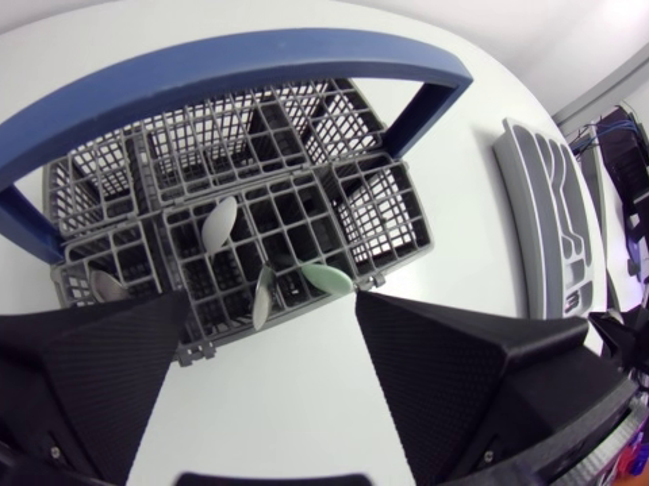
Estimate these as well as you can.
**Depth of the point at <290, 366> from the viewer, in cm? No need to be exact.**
It's 26 centimetres away.

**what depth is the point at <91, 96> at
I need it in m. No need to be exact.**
About 0.05 metres from the camera.

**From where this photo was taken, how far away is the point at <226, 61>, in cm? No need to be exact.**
Estimated at 6 centimetres.

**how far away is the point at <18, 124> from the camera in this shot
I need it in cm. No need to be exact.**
4 centimetres, roughly.

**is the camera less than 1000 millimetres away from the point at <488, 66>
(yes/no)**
yes

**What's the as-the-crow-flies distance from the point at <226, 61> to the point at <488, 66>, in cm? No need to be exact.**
Close to 73 centimetres.

